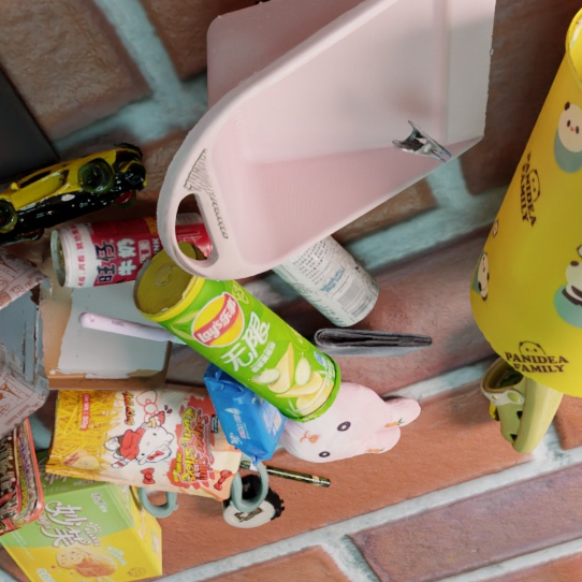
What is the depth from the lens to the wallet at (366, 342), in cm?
97.6
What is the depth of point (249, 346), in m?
0.827
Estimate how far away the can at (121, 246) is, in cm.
84.0
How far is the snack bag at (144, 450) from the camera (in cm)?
104.3
